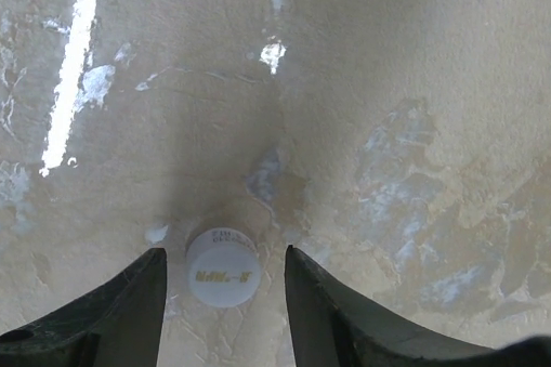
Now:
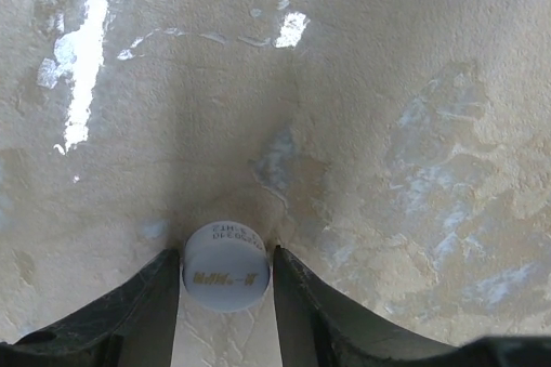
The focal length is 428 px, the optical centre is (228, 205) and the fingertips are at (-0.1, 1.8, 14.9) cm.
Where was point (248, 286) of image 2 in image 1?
[242, 283]
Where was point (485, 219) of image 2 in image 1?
[437, 228]
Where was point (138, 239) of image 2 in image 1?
[143, 243]
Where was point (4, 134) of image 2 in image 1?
[34, 150]
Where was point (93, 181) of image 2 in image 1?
[108, 191]
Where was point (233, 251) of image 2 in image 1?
[231, 253]
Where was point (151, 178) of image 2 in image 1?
[158, 189]
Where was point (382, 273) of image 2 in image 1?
[353, 275]
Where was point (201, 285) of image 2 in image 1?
[203, 282]
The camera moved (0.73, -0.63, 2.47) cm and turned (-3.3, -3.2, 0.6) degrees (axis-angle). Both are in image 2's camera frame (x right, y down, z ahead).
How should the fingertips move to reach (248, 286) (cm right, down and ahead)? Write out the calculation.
Same point in image 1: (242, 283)
Lens distortion: small
Corrected for the turn = (242, 283) rotated by (3.3, 3.2, -0.6) degrees = (266, 258)
Parallax in y = 258 − 286 = -28 px
Pixels from centre = 258 − 205 = 53 px
Depth = (focal length × move down − pixels from centre × move ahead) / parallax = (428 × (-0.63) − 53 × 2.47) / (-28) = (-269.64 − 130.91) / (-28) = -400.55 / (-28) = 14.3 cm
Right of the camera = (x − centre x) × depth / focal length = (248 − 228) × 14.3 / 428 = 0.7 cm
Down from the camera = (y − centre y) × depth / focal length = (286 − 205) × 14.3 / 428 = 2.7 cm
Offset = (right, down, depth) − fingertips = (0.7, 2.7, 14.3) − (-0.1, 1.8, 14.9) = (0.8, 0.9, -0.6) cm
Between the fingers? yes
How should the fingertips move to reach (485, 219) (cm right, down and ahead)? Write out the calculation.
Same point in image 1: (437, 228)
Lens distortion: small
Corrected for the turn = (437, 228) rotated by (3.3, 3.2, -0.6) degrees = (467, 201)
Parallax in x = 467 − 485 = -18 px
Pixels from centre = 467 − 228 = 239 px
Depth = (focal length × move right − pixels from centre × move ahead) / parallax = (428 × 0.73 − 239 × 2.47) / (-18) = (312.44 − 590.33) / (-18) = -277.89 / (-18) = 15.4 cm
Right of the camera ≈ 9.4 cm
Down from the camera ≈ 0.5 cm
Offset = (right, down, depth) − fingertips = (9.4, 0.5, 15.4) − (-0.1, 1.8, 14.9) = (9.5, -1.3, 0.5) cm
Between the fingers? no
